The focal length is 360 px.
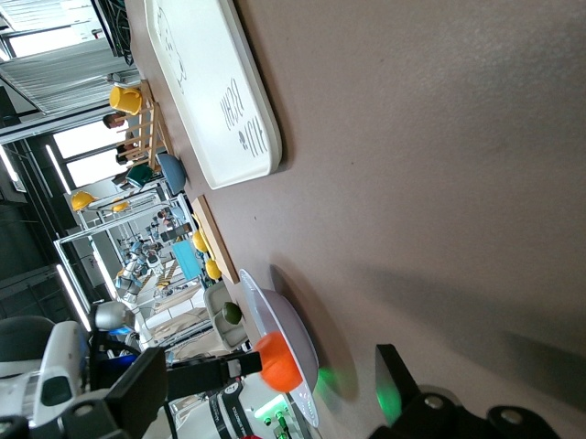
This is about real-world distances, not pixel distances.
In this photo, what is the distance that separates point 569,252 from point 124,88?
1171mm

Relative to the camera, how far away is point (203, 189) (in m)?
0.826

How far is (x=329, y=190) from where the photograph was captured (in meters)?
0.221

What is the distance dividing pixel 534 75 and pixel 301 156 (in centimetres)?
15.9

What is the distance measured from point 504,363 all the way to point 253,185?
0.970ft

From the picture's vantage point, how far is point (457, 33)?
103 mm

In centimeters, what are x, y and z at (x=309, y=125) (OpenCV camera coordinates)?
(0.9, -5.7, 21.0)

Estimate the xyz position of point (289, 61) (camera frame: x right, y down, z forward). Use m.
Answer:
(-0.003, -0.091, 0.202)

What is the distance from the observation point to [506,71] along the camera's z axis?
0.311 feet

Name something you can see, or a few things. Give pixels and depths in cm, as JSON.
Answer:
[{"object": "orange", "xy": [276, 361], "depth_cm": 42.2}]

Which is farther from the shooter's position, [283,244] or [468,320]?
[283,244]

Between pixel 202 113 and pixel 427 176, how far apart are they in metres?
0.383

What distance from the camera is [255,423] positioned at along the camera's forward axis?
824 mm

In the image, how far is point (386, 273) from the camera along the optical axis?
19.6 centimetres

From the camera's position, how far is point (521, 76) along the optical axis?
0.092 metres

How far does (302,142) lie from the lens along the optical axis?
0.228 metres

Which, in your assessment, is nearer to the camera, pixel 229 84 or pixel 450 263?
pixel 450 263

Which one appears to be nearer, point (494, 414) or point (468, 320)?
point (494, 414)
